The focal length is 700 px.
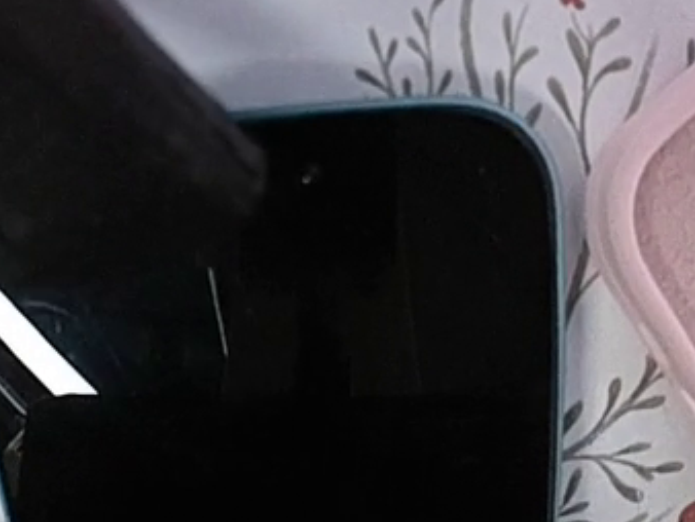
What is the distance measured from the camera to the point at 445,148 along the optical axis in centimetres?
8.3

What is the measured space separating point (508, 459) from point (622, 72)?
0.05 metres

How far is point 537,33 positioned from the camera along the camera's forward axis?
0.09 meters

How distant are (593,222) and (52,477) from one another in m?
0.08

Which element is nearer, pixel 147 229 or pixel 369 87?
pixel 147 229

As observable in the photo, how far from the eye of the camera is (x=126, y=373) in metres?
0.08

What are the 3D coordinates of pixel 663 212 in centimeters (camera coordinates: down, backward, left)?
(-0.6, -8.6, -4.2)

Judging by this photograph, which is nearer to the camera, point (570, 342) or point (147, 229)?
point (147, 229)

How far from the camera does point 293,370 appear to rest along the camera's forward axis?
8.5cm

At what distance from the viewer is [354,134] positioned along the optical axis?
0.08 m

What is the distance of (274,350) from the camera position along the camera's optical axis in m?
0.09

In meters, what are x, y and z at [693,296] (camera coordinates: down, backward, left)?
(0.005, -0.088, -0.047)

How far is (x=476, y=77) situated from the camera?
8.5cm

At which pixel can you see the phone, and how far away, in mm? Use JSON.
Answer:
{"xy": [293, 449], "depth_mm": 86}

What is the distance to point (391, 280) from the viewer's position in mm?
84
